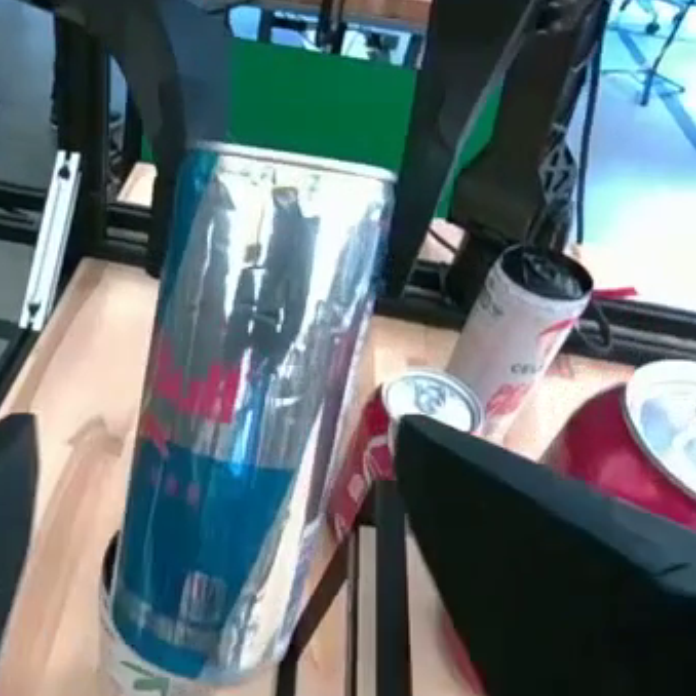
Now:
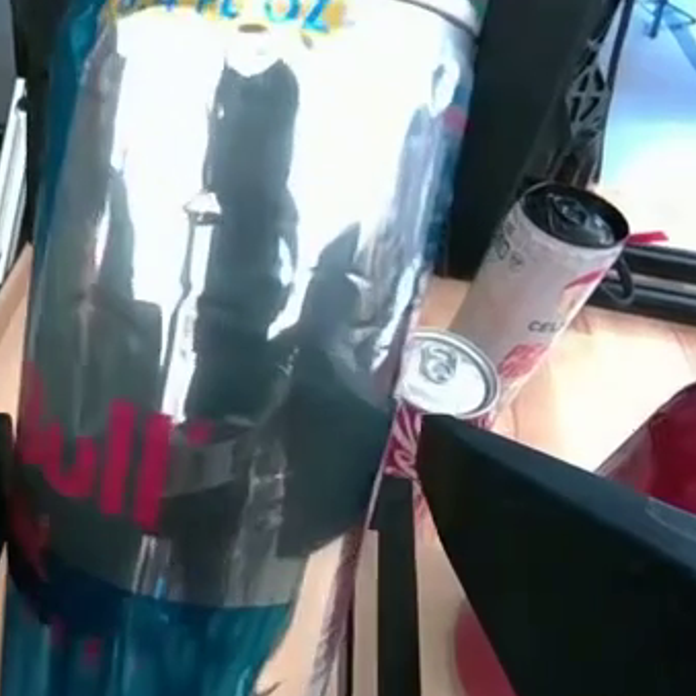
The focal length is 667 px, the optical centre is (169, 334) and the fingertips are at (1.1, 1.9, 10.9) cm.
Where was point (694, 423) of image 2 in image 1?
[592, 423]
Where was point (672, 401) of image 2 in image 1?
[579, 409]
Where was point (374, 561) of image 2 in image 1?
[374, 554]
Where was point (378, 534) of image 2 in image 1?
[375, 532]
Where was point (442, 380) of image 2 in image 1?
[433, 411]
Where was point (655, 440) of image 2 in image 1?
[570, 437]
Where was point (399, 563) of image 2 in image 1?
[393, 567]
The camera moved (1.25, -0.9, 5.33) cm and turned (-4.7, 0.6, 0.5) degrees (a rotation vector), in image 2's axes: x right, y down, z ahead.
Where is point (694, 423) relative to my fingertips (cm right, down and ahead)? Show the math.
Same point in image 1: (592, 423)
Lens distortion: small
Without the rotation = (592, 423) rotated by (4.7, -0.6, -0.5) degrees = (580, 364)
Parallax in x = 580 - 694 = -114 px
Pixels from centre = 580 - 169 = 411 px
Depth = (focal length × move right - pixels from centre × move ahead) / parallax = (667 × 1.25 - 411 × 5.33) / (-114) = (833.75 - 2190.63) / (-114) = -1356.88 / (-114) = 11.9 cm
Right of the camera = (x - centre x) × depth / focal length = (694 - 169) × 11.9 / 667 = 9.4 cm
Down from the camera = (y - centre y) × depth / focal length = (423 - 334) × 11.9 / 667 = 1.6 cm
From the fingertips = (right, down, depth) - fingertips = (9.4, 1.6, 11.9) - (1.1, 1.9, 10.9) = (8.3, -0.3, 1.0) cm
Between the fingers? no
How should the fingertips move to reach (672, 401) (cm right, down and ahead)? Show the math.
Same point in image 1: (579, 409)
Lens distortion: small
Without the rotation = (579, 409) rotated by (4.7, -0.6, -0.5) degrees = (568, 350)
Parallax in x = 568 - 672 = -104 px
Pixels from centre = 568 - 169 = 399 px
Depth = (focal length × move right - pixels from centre × move ahead) / parallax = (667 × 1.25 - 399 × 5.33) / (-104) = (833.75 - 2126.67) / (-104) = -1292.92 / (-104) = 12.4 cm
Right of the camera ≈ 9.5 cm
Down from the camera ≈ 1.3 cm
From the fingertips = (right, down, depth) - fingertips = (9.5, 1.3, 12.4) - (1.1, 1.9, 10.9) = (8.4, -0.6, 1.5) cm
Between the fingers? no
